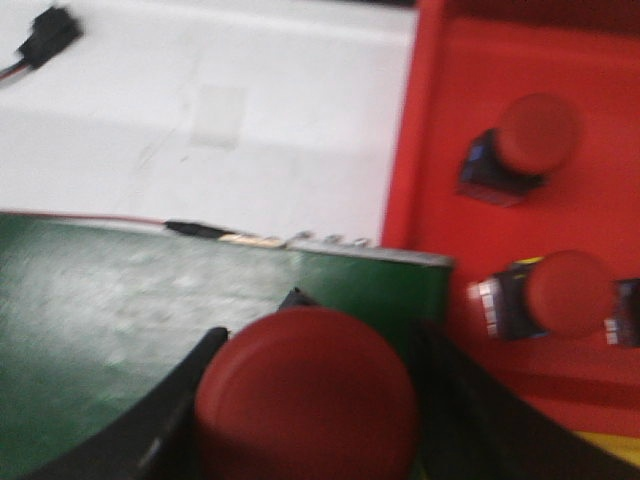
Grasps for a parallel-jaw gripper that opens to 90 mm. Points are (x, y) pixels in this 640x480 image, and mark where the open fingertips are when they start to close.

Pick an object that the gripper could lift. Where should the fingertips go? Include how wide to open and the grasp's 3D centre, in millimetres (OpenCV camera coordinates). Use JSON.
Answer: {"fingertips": [[474, 113], [561, 192]], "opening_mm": 60, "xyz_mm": [105, -40, 259]}

